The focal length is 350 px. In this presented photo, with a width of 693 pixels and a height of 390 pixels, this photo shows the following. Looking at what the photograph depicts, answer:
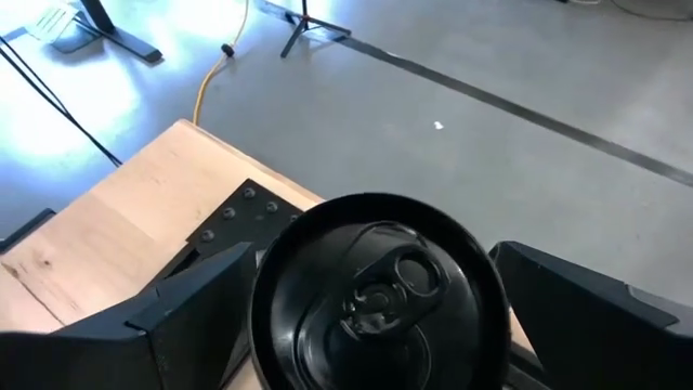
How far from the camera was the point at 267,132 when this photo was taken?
147.1cm

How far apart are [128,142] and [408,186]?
3.818 ft

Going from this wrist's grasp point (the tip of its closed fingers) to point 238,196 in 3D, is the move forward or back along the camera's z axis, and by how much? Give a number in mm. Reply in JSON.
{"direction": "forward", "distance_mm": 132}

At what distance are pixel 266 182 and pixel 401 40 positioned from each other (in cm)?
178.8

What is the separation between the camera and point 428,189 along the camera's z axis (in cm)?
131.5

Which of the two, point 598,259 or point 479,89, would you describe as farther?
point 479,89

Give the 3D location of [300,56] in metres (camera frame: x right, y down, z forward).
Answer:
(-0.241, -0.707, 1.752)

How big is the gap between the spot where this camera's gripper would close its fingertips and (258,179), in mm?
185

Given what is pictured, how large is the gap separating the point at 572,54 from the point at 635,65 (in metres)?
0.293

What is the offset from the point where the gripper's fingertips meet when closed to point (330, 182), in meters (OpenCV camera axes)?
(-0.078, -0.078, 1.223)

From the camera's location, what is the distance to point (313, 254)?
79 mm

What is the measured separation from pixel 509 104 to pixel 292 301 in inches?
67.53

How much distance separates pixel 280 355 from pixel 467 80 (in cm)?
178.4

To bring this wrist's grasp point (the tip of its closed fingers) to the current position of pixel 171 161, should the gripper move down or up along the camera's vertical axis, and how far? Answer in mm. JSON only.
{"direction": "up", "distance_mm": 48}

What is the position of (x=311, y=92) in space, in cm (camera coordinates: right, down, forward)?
(-17.1, -48.3, 160.6)

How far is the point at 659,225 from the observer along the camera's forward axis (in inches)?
48.31

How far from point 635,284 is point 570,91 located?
92.4 centimetres

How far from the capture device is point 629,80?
1653 millimetres

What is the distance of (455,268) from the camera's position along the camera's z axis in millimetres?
78

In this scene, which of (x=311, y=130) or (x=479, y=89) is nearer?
(x=311, y=130)

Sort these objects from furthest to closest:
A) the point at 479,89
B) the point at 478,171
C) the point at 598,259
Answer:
the point at 479,89, the point at 478,171, the point at 598,259

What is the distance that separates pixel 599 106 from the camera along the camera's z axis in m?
1.556

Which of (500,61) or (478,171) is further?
(500,61)

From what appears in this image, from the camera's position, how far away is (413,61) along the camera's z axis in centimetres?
173.6

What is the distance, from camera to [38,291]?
0.228 m

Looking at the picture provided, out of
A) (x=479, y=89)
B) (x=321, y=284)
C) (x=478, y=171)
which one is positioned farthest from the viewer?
(x=479, y=89)

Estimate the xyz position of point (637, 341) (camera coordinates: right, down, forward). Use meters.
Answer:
(0.051, 0.026, 0.062)
